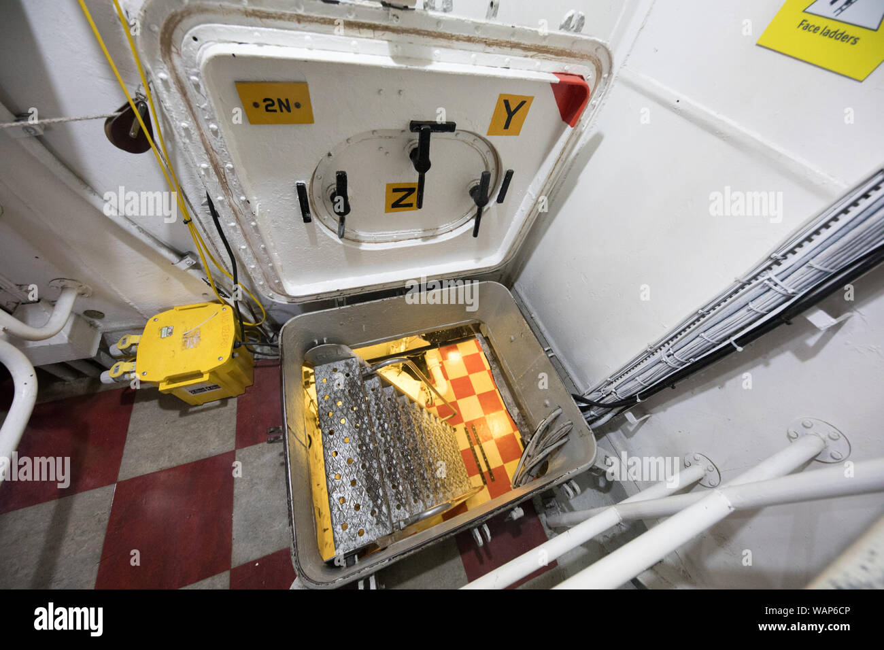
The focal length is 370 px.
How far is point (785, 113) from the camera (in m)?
0.58
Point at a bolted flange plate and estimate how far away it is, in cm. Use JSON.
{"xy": [824, 432], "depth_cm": 64.2}
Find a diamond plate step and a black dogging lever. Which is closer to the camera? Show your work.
Diamond plate step: at (381, 456), depth: about 103.6 cm
Black dogging lever: at (424, 149), depth: about 67.6 cm
Depths: 67.6 < 103.6
Answer: black dogging lever
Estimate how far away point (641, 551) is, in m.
0.54
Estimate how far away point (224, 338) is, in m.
1.05
